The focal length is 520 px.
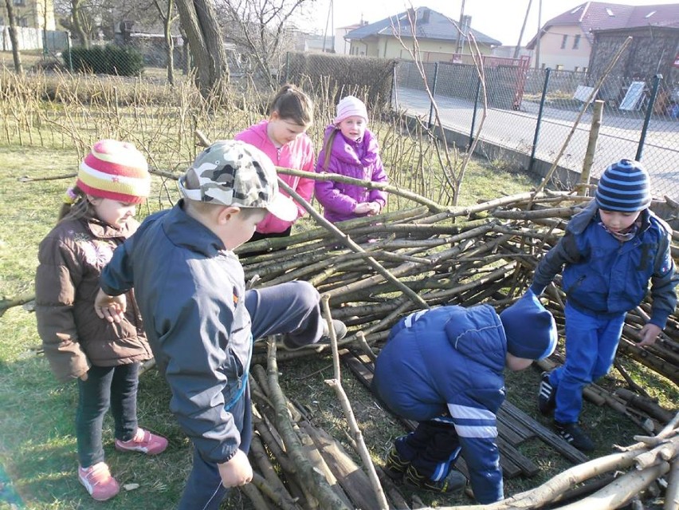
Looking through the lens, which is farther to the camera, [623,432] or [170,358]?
[623,432]

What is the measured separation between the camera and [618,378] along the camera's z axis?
3.26 metres

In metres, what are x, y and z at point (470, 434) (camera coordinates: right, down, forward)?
(0.46, 0.64, 1.83)

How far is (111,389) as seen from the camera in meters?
2.23

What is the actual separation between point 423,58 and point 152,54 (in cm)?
1368

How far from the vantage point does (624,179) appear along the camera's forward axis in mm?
2338

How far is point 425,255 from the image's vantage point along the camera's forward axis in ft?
11.4

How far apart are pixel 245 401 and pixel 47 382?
167 centimetres

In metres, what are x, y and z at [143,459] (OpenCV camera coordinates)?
(-0.89, 0.93, 2.36)

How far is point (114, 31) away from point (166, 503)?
3082 centimetres

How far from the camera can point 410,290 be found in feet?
9.78

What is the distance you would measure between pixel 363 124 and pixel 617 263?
5.70 ft

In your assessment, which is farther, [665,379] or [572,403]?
[665,379]

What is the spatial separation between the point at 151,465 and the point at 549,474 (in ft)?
6.18

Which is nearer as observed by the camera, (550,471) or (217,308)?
(217,308)

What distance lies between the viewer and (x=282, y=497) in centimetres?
196

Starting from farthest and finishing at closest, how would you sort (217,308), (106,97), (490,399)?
(106,97)
(490,399)
(217,308)

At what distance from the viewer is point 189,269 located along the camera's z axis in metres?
1.30

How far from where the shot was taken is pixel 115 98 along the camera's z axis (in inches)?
270

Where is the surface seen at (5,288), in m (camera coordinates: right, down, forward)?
(-2.50, 0.25, 3.88)

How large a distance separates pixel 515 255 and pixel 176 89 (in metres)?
6.30

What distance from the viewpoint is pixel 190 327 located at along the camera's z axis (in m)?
1.28

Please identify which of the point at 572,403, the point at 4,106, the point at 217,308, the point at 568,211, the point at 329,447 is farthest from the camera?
the point at 4,106
